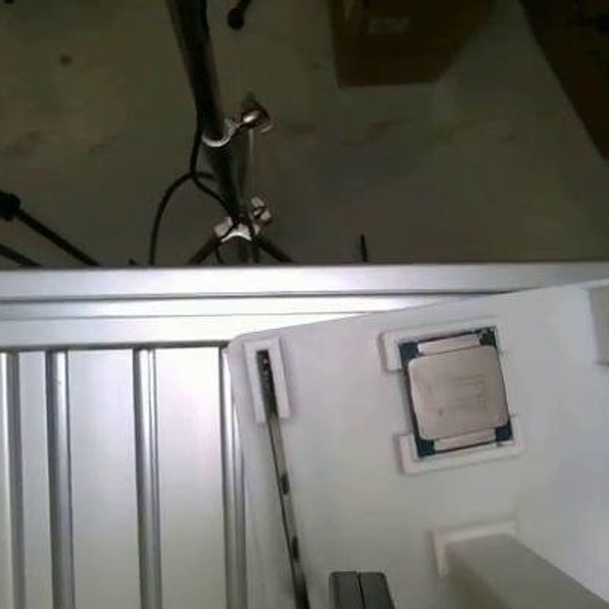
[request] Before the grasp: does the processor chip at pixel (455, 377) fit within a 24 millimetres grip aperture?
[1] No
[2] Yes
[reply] 1
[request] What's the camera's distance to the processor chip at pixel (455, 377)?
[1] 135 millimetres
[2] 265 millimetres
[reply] 2
